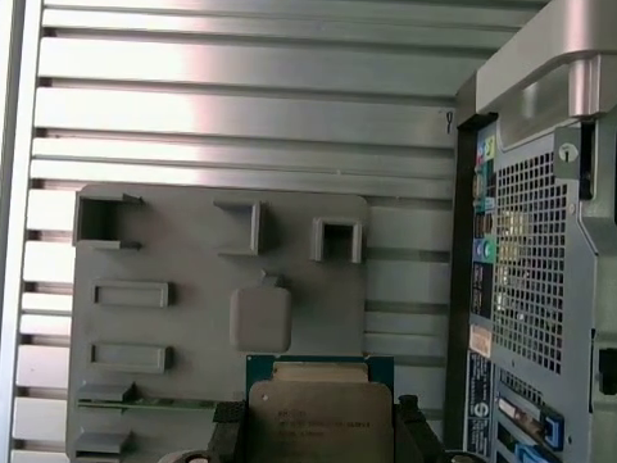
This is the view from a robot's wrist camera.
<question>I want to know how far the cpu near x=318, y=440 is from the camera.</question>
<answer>15.1 cm</answer>
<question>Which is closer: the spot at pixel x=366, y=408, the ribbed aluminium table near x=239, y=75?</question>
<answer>The spot at pixel x=366, y=408</answer>
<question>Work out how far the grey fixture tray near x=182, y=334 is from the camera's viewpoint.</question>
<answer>37.7 cm</answer>
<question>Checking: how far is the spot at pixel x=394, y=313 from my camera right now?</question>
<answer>39.0 cm</answer>
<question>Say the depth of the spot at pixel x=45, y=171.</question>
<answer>38.5 cm</answer>
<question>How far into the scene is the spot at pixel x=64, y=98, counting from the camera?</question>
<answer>38.6 cm</answer>
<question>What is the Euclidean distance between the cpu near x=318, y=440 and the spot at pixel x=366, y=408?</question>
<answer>1.7 cm</answer>
